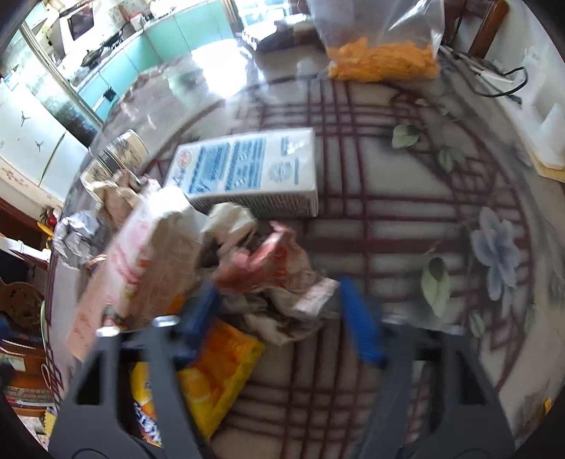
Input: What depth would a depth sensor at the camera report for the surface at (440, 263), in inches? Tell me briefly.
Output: In camera coordinates, the surface at (440, 263) has a depth of 4.9 inches.
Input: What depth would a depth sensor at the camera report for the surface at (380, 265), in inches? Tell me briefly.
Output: In camera coordinates, the surface at (380, 265) has a depth of 5.3 inches.
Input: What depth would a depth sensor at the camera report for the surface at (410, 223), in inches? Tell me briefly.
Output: In camera coordinates, the surface at (410, 223) has a depth of 5.5 inches.
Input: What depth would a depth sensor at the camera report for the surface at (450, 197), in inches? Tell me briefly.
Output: In camera coordinates, the surface at (450, 197) has a depth of 5.5 inches.
